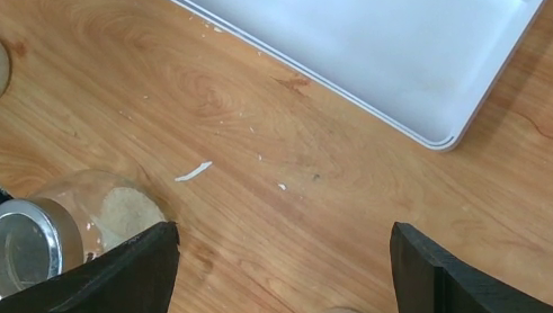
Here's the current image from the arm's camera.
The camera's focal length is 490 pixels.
the silver-lidded jar located at [23, 250] camera distance	29.4cm
pixel [483, 145] to the silver-lidded jar located at [23, 250] dist	28.5cm
pixel [514, 91] camera range	28.4cm
